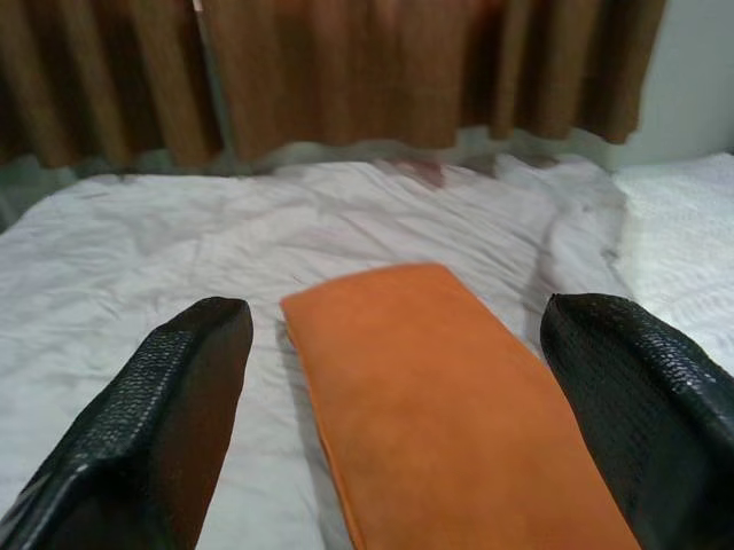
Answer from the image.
Looking through the camera, the spot at pixel (359,344) is about 46.6 cm away.
The distance from the camera to the spot at pixel (263,391) comes out to 52.6 cm.
The spot at pixel (489,285) has a depth from the camera of 71.5 cm.
The distance from the camera to the spot at pixel (262,249) is 79.2 cm.
Of the spot at pixel (39,352) and the spot at pixel (424,393), the one farther from the camera is the spot at pixel (39,352).
The distance from the camera to the spot at pixel (590,86) comes out to 102.3 cm.
